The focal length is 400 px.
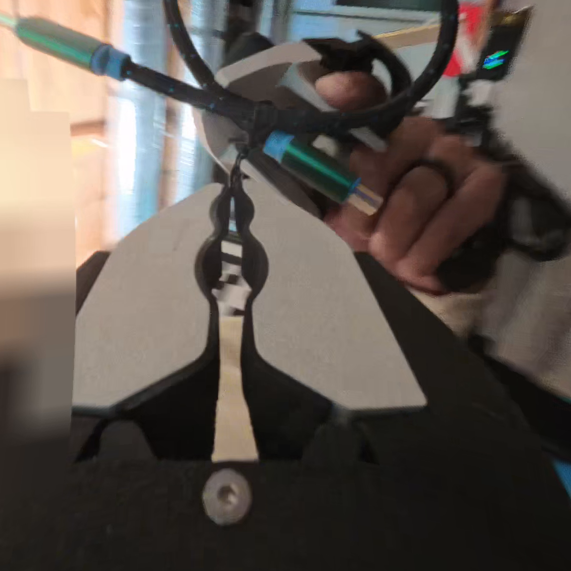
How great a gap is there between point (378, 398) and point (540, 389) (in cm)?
37.7

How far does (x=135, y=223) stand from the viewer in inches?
132.56

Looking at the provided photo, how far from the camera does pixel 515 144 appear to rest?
0.454 m

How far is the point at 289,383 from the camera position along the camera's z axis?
0.233 feet

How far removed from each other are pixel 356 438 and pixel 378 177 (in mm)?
139

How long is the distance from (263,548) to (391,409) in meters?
0.029

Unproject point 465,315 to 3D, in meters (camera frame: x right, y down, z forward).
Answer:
(0.107, 0.015, 0.273)

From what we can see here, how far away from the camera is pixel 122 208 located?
10.701 ft

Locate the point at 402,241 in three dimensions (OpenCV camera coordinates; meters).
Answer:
(0.051, -0.022, 0.192)

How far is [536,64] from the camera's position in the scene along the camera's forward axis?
45.4 centimetres

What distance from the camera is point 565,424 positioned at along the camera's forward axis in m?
0.385

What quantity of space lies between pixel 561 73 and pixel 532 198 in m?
0.206

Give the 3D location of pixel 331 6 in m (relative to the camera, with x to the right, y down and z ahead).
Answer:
(0.554, -3.382, 4.499)

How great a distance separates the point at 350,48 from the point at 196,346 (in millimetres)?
153

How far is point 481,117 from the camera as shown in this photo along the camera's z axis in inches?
41.42

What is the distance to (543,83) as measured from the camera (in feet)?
1.317

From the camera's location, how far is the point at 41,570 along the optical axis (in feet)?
0.151
